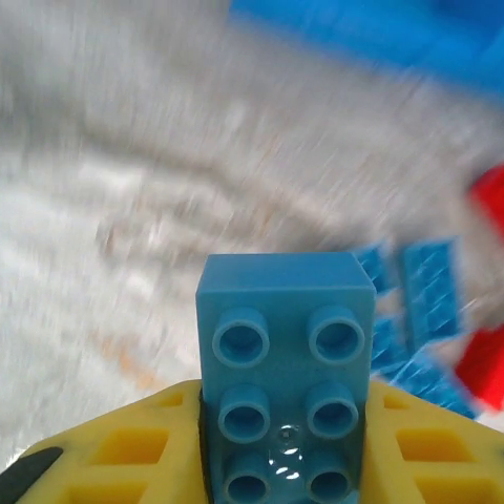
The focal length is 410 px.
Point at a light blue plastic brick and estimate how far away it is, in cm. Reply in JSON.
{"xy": [286, 319], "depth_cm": 7.1}
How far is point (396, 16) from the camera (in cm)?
21.7
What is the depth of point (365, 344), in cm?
7.2
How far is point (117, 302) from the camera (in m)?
0.234
